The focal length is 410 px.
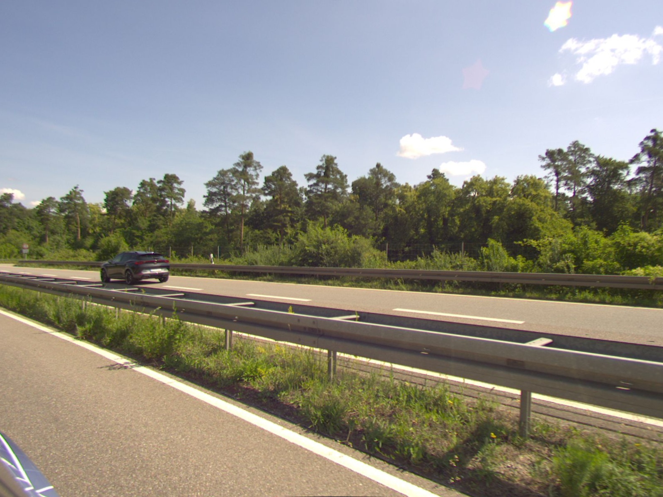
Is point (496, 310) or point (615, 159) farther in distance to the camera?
point (615, 159)

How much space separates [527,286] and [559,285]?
3.17 ft

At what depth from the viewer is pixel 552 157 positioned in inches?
2723

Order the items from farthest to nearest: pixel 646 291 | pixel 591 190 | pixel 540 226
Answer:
pixel 591 190, pixel 540 226, pixel 646 291

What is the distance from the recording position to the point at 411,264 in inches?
607

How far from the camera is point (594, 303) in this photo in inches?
396

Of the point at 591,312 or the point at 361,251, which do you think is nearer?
the point at 591,312

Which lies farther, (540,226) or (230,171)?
(230,171)

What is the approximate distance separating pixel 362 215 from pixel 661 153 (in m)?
46.2

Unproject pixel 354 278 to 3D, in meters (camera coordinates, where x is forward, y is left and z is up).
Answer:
(16.78, -0.92, -1.18)

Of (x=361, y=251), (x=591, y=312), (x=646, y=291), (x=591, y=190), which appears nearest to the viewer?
(x=591, y=312)

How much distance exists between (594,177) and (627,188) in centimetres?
531

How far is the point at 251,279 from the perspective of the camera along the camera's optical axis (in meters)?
20.6

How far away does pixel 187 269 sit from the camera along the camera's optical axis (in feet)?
59.7

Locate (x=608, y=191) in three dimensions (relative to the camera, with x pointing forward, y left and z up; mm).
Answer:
(70777, -48021, 9654)

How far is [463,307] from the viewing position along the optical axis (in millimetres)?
9827

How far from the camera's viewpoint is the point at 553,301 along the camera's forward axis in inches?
421

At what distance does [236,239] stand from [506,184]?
4726 cm

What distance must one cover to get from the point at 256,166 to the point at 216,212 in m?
11.3

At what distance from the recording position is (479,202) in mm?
55704

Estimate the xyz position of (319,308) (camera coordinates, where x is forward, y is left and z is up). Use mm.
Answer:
(10384, 305, -1472)

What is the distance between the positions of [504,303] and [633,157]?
7182 cm

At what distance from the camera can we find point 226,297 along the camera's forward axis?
1337 centimetres
